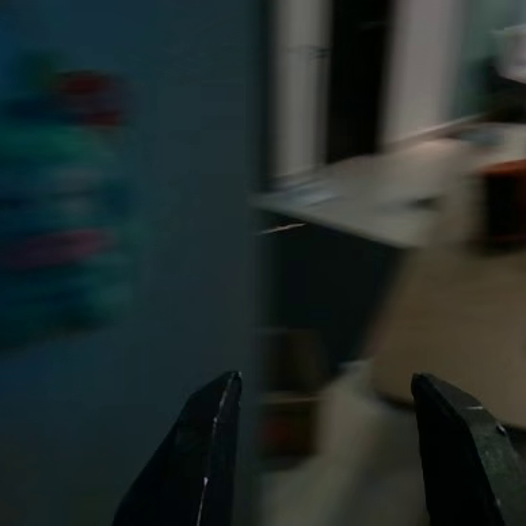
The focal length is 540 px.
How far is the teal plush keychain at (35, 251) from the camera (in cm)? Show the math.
Actual span ≈ 10.8 cm
Endpoints: (23, 94), (42, 338)
Span in the image = √((42 − 23)² + (338 − 94)²) = 245 px
Distance = focal length × actual span ÷ span in the image = 540 × 10.8 ÷ 245 = 23.8 cm
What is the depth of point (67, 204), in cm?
23.8
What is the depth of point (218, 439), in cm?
8.8
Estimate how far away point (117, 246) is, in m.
0.272
